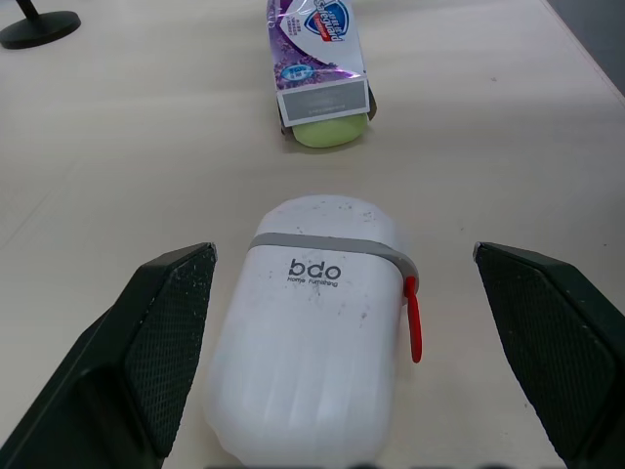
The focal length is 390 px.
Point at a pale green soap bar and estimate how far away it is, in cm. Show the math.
Location: (324, 132)
Edges: (296, 139), (366, 126)
Size in pixels = √((366 - 296)² + (139 - 126)²) = 71 px
True size ≈ 4.7 cm
Depth = focal length · true size / size in pixels = 390 · 4.7 / 71 = 25.8 cm
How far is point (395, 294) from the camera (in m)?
0.141
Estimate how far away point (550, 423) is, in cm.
7.2
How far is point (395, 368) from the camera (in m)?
0.125
